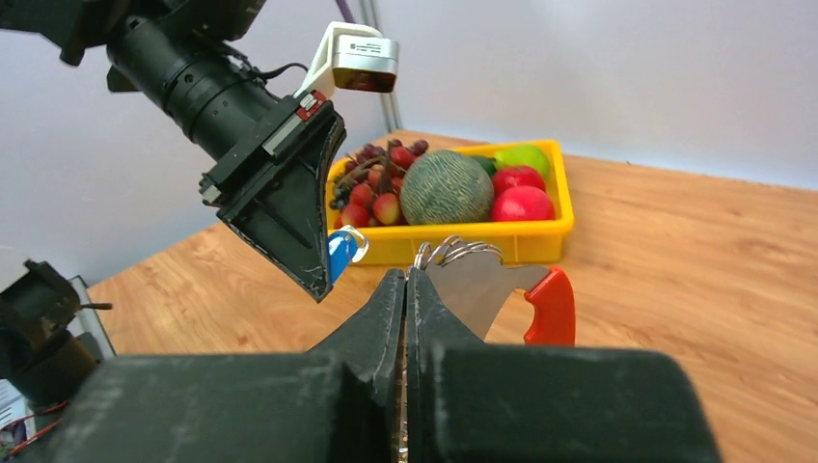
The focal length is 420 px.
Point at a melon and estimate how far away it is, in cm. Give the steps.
Pixel: (447, 190)
Endpoints: (401, 187), (492, 187)
Span in the image = 492 - 401 = 91 px
Real span ~ 11.2 cm
Depth = focal length * real span / span in the image = 420 * 11.2 / 91 = 51.7 cm
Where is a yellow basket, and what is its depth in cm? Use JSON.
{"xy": [530, 241], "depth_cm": 47.3}
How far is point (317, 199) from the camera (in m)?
0.27
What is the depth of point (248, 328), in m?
0.50
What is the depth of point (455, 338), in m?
0.09
